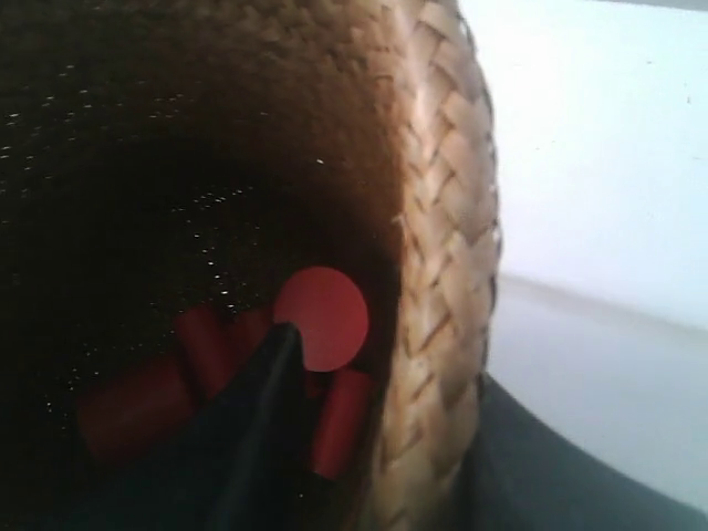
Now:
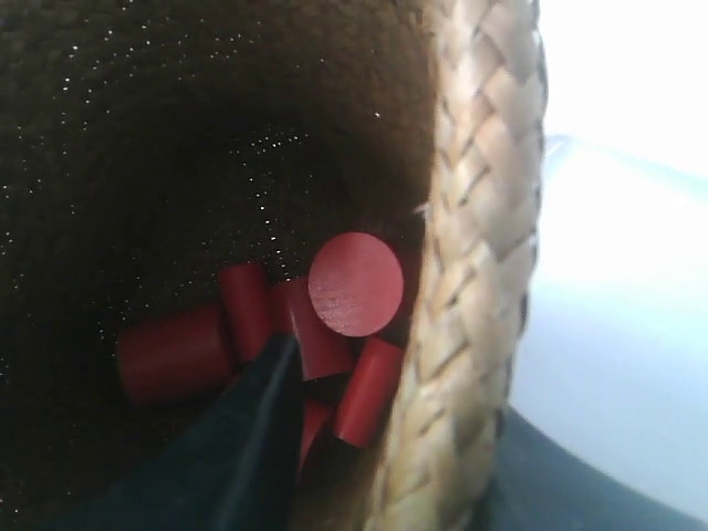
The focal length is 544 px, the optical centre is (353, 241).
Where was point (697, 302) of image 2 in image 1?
[630, 449]
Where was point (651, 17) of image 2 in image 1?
[546, 123]
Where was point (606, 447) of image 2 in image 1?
out of view
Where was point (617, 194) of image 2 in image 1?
[538, 333]
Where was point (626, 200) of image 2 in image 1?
[548, 340]
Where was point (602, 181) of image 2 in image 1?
[521, 321]
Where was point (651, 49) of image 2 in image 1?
[550, 160]
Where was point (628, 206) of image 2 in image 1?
[551, 346]
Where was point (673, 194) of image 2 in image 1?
[591, 326]
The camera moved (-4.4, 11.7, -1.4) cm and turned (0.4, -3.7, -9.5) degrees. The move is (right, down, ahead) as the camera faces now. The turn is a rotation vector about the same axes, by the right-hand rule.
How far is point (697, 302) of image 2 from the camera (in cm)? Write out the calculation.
In image 1: (630, 449)
Lens distortion: small
Without the rotation = (630, 449) rotated by (-0.4, 3.7, 9.5) degrees = (636, 508)
Shift in y = 508 − 302 = 206 px
Pixels from centre = 508 − 241 = 267 px
Depth = (focal length × move down − pixels from centre × move ahead) / shift = (544 × 11.7 − 267 × (-1.4)) / 206 = (6364.8 − (-373.8)) / 206 = 6738.6 / 206 = 32.7 cm
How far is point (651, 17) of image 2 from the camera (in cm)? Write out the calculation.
In image 1: (546, 123)
Lens distortion: small
Without the rotation = (546, 123) rotated by (-0.4, 3.7, 9.5) degrees = (603, 161)
Shift in y = 161 − 17 = 144 px
Pixels from centre = 161 − 241 = -80 px
Depth = (focal length × move down − pixels from centre × move ahead) / shift = (544 × 11.7 − (-80) × (-1.4)) / 144 = (6364.8 − 112) / 144 = 6252.8 / 144 = 43.4 cm
